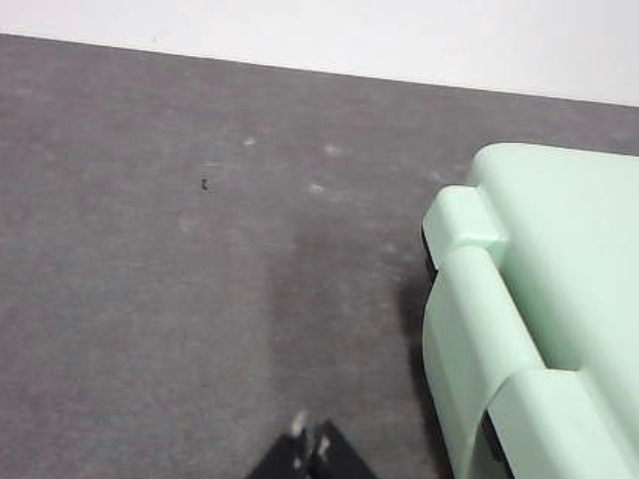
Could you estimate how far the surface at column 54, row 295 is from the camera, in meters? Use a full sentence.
The surface at column 54, row 295 sits 0.338 meters from the camera.
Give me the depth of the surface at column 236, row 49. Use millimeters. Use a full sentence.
The surface at column 236, row 49 has a depth from the camera of 691 millimeters.
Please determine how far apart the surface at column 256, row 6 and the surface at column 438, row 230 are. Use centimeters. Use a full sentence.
The segment joining the surface at column 256, row 6 and the surface at column 438, row 230 has a length of 44.1 centimeters.
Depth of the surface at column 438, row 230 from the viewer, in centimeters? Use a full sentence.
The surface at column 438, row 230 appears at a camera distance of 30.5 centimeters.
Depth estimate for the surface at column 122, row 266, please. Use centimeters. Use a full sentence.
The camera sees the surface at column 122, row 266 at a depth of 36.7 centimeters.
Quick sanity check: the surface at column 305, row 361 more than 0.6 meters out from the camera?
Nope.
